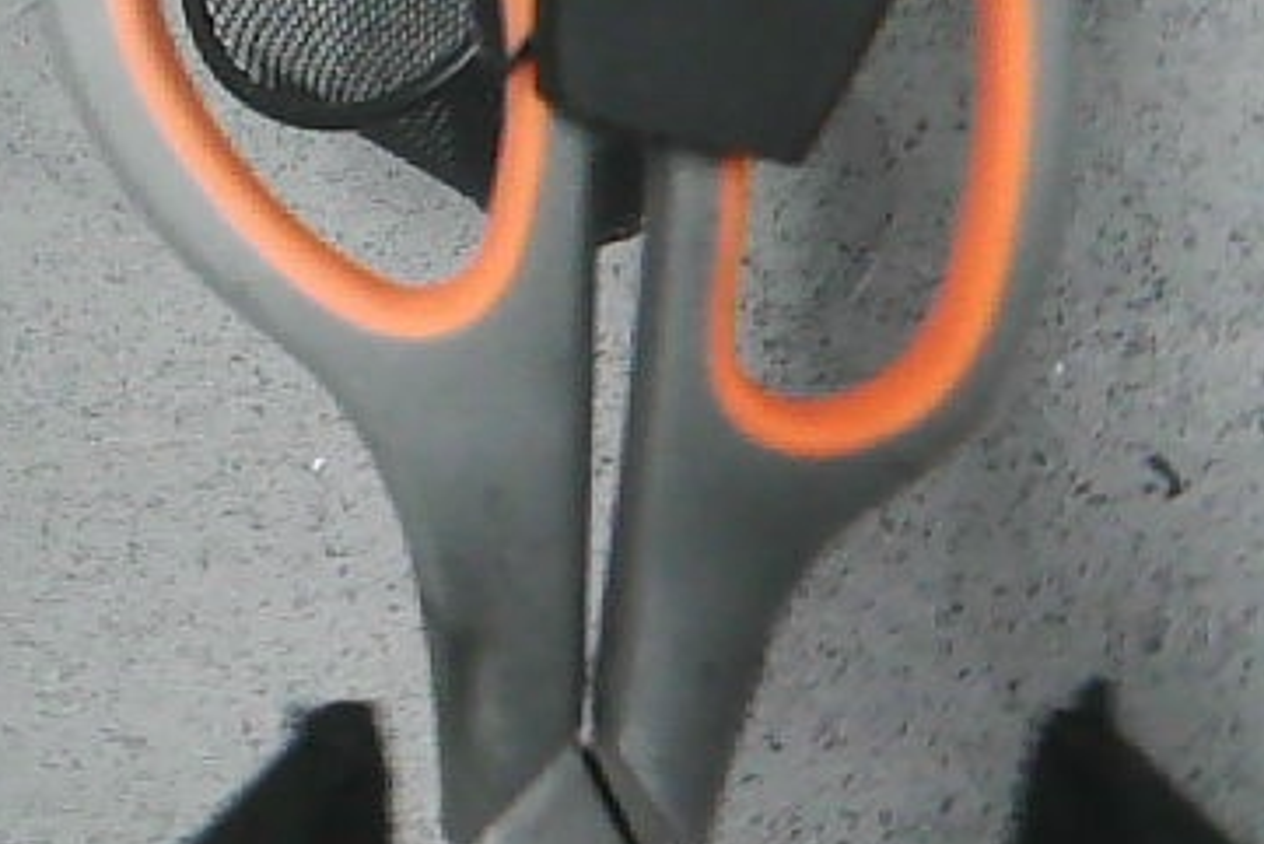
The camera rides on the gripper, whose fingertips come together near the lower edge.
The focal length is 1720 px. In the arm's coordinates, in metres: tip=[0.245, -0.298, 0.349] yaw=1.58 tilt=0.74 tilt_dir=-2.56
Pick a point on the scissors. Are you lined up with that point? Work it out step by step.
Scissors: at (502, 586)
Spot straight below the gripper: (1212, 808)
Offset right in the picture: about -0.020 m
Offset up in the picture: about 0.017 m
Picture right, in the arm's axes = (cos(yaw), sin(yaw)) = (cos(1.58), sin(1.58)) = (-0.009, 1.000)
Picture up, in the arm's axes = (-sin(yaw), cos(yaw)) = (-1.000, -0.009)
Move = offset right * picture right + offset up * picture up = -0.020 * (-0.009, 1.000) + 0.017 * (-1.000, -0.009) = (-0.017, -0.020) m
New position = tip + move = (0.245, -0.298) + (-0.017, -0.020) = (0.228, -0.318) m
Length of the move = sqrt((-0.017)^2 + (-0.020)^2) = 0.026 m
Lined up (within 0.02 m)? 0.026 >= 0.02, so no
